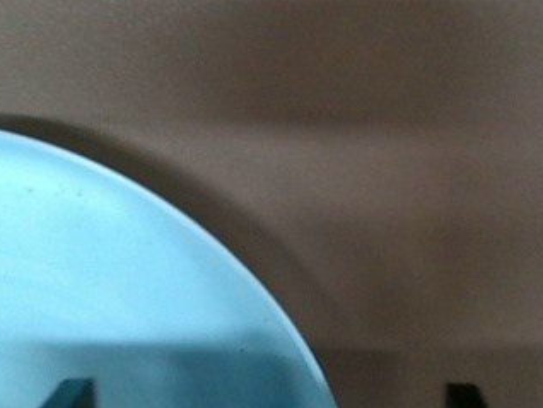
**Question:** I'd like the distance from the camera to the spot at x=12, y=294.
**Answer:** 16.1 centimetres

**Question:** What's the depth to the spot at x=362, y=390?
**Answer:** 16.3 centimetres

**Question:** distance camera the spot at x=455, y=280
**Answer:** 15.3 centimetres

